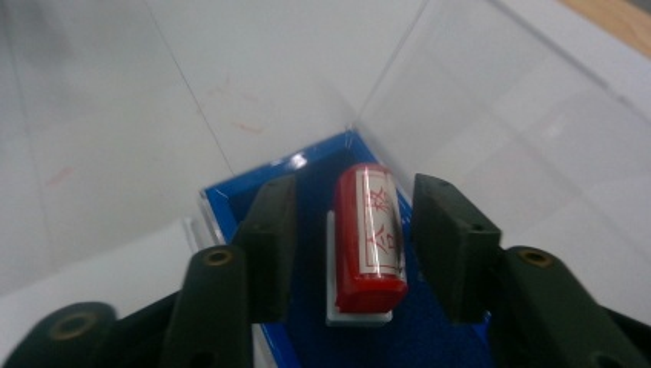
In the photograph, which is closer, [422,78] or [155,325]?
[155,325]

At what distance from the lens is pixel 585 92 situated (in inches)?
8.85

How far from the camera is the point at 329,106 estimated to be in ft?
0.685

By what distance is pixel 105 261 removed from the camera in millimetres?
152

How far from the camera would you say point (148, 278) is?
0.488 feet

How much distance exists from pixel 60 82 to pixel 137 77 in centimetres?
4.7

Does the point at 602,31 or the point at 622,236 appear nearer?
the point at 622,236

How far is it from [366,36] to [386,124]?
84 mm

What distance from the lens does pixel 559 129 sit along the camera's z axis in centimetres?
20.5

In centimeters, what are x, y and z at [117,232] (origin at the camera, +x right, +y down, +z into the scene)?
(-10.2, 2.4, 16.2)

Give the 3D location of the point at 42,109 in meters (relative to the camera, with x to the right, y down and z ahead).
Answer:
(-0.169, -0.044, 0.198)

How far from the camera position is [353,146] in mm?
173

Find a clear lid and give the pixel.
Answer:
(492, 115)

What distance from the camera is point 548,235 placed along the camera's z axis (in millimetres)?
170

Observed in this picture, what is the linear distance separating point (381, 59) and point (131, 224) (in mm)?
186

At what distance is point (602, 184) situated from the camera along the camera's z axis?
0.186m

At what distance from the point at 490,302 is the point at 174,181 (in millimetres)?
159

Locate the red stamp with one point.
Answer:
(370, 236)

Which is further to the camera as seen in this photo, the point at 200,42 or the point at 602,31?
the point at 602,31
